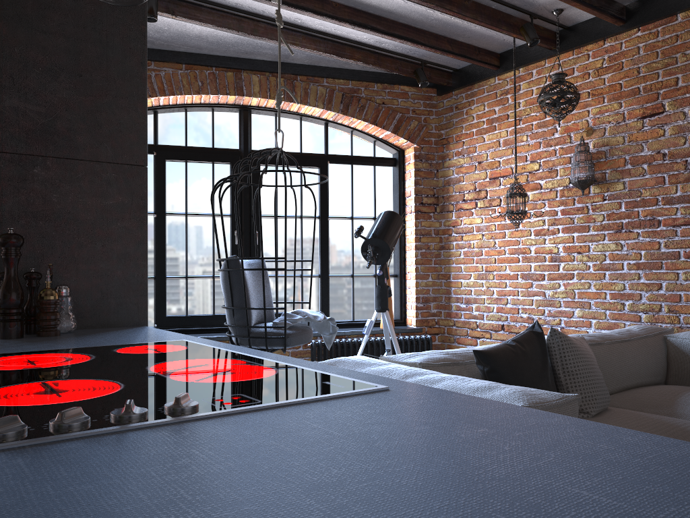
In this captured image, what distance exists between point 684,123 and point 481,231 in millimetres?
1706

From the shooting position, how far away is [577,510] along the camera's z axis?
15.6 inches

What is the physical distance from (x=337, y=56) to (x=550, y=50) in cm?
155

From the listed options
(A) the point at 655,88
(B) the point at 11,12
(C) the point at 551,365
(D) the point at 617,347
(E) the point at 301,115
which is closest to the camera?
(B) the point at 11,12

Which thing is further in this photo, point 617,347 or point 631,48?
point 631,48

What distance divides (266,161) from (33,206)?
166 cm

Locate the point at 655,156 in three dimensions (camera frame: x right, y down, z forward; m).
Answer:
(1.96, -0.67, 3.77)

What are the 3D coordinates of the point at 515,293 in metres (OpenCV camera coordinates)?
(1.33, 0.23, 4.65)

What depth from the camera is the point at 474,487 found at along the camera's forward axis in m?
0.44

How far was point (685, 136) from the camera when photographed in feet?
11.9

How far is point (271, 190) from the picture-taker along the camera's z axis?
42.6m

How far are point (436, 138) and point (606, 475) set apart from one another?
5.08 m

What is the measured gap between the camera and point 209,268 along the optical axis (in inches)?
1643

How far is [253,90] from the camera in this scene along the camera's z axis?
4804mm

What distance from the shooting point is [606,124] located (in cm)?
405

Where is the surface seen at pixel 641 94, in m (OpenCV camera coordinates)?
(1.91, -1.08, 3.85)

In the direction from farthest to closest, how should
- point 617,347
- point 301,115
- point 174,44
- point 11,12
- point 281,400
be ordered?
point 301,115
point 174,44
point 617,347
point 11,12
point 281,400

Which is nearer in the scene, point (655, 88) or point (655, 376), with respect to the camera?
point (655, 376)

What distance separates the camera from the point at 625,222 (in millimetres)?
3934

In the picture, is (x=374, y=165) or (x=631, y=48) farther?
(x=374, y=165)

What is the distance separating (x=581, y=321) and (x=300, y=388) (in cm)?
380

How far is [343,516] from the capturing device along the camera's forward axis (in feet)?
1.28

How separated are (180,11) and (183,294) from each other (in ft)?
128
